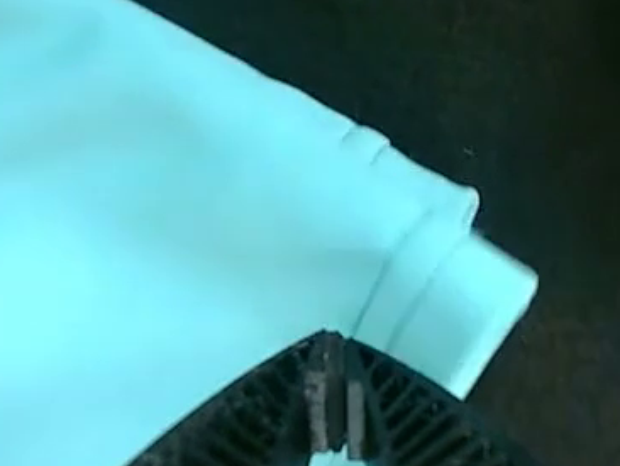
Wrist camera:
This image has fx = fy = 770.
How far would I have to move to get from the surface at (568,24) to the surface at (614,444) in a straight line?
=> Best guess: 9.5 centimeters.
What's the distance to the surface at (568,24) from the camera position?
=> Looks like 15.8 centimeters.
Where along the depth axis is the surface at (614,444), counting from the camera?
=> Looks like 17.2 centimeters.
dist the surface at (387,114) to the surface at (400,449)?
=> 8.4 centimeters
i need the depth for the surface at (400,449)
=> 10.0 centimeters.
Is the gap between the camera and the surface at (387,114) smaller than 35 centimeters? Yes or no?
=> yes
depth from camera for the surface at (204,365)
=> Looks like 17.1 centimeters.
